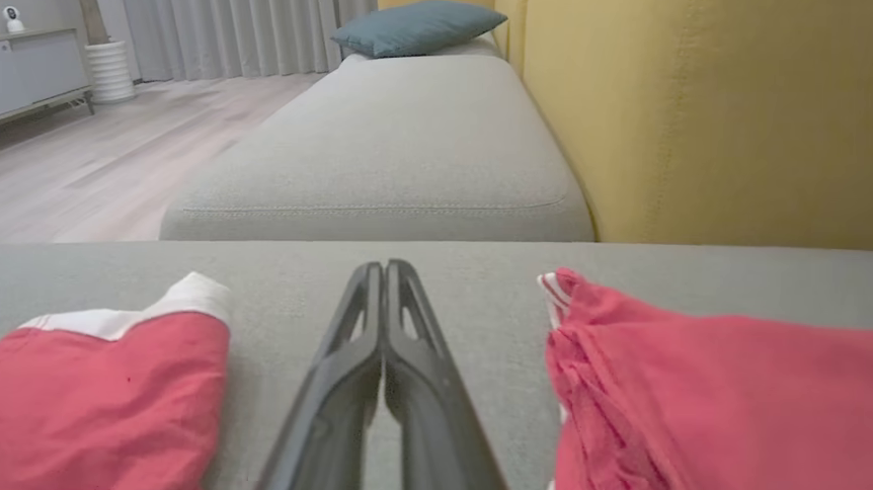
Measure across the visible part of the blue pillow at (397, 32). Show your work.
Real span ≈ 52.6 cm
Edges: (343, 45), (496, 11)
Apparent span = sqrt((496 - 343)^2 + (45 - 11)^2) = 157 px
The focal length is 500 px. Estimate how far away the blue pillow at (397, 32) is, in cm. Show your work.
Distance from the camera = focal length * real span / apparent span = 500 * 52.6 / 157 = 167.5 cm
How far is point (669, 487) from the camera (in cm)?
16.4
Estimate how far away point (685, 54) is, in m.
0.434
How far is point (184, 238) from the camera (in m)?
0.634
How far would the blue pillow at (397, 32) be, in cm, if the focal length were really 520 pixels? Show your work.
Distance from the camera = focal length * real span / apparent span = 520 * 52.6 / 157 = 174.2 cm
